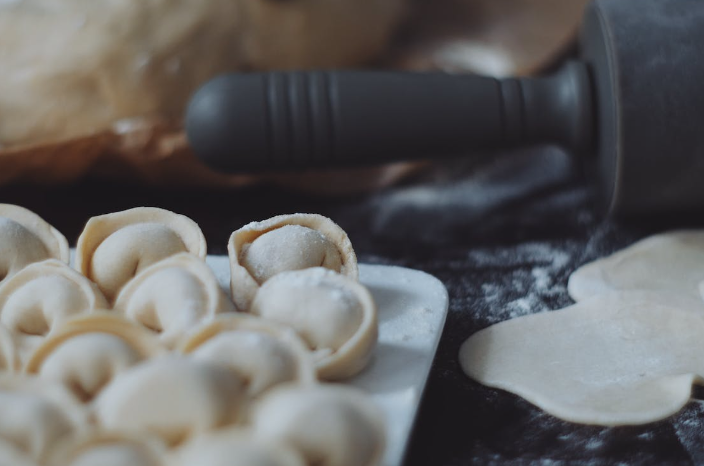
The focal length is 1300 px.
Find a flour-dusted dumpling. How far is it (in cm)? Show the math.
Position in the image: (171, 399)
Opposite edges: (95, 405), (244, 392)
Size in pixels = sqrt((244 - 95)^2 + (405 - 392)^2) = 150 px
Physical size: about 3.4 cm
Depth = focal length * physical size / size in pixels = 1300 * 3.4 / 150 = 29.5 cm
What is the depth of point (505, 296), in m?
0.42
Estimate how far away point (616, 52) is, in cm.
43.2
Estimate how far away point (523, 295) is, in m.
0.42
